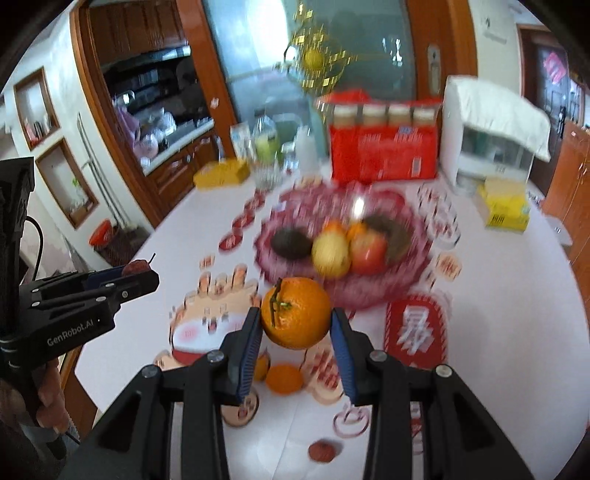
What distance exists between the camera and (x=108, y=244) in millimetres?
1041

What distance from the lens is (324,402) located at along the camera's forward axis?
239 millimetres

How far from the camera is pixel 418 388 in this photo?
6.1 centimetres

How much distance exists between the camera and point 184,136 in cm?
144.4

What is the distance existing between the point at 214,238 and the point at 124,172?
1.046 metres

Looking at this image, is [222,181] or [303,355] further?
[222,181]

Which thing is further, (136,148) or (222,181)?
(136,148)

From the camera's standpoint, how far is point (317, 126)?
2.124 feet

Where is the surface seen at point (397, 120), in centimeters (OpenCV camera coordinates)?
(23.7, -31.3, 42.0)

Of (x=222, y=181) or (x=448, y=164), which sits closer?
(x=448, y=164)

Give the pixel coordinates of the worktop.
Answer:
(516,295)

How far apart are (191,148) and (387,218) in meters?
1.684

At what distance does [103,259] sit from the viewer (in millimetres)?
1108

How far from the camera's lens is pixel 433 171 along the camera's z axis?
19.15 inches

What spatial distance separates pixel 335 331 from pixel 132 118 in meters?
1.568

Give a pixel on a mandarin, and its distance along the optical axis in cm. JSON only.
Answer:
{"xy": [296, 313], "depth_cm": 10.3}

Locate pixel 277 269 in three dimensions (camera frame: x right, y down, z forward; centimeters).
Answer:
(-2.7, 2.3, 33.3)

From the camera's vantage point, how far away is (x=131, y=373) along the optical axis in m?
0.292

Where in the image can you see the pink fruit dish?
(372, 292)

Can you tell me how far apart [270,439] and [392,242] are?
1.047 feet
